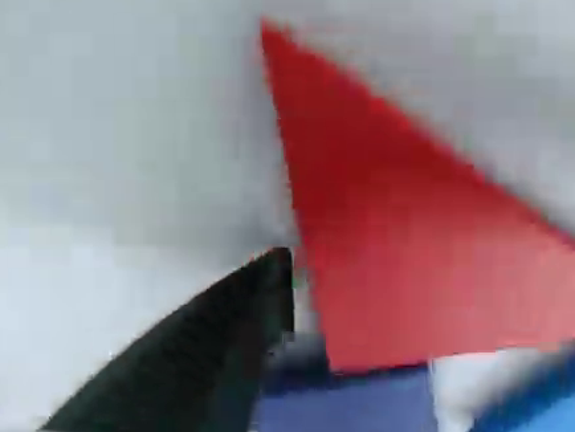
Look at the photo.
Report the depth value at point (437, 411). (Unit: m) 0.139 m.
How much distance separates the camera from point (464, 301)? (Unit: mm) 117 mm.
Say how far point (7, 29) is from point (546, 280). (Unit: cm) 10.9 cm.
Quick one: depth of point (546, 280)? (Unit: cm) 11.5 cm.
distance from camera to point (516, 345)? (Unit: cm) 12.0 cm.
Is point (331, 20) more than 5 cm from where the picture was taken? Yes.
